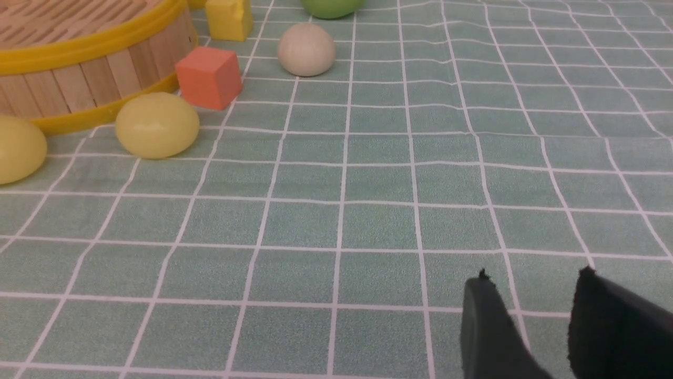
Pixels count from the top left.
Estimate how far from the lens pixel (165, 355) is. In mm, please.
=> Along the camera's viewing axis, pixel (165, 355) is 236 mm out.
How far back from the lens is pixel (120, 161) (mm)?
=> Looking through the camera, pixel (120, 161) is about 352 mm away.
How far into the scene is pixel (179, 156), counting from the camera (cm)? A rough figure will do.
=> From the lens, pixel (179, 156) is about 35 cm away.
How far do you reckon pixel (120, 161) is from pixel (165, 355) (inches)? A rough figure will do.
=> Straight-line distance, pixel (120, 161) to pixel (165, 355): 7 in.
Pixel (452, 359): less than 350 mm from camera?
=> Yes.
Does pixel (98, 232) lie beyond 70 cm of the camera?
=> No.
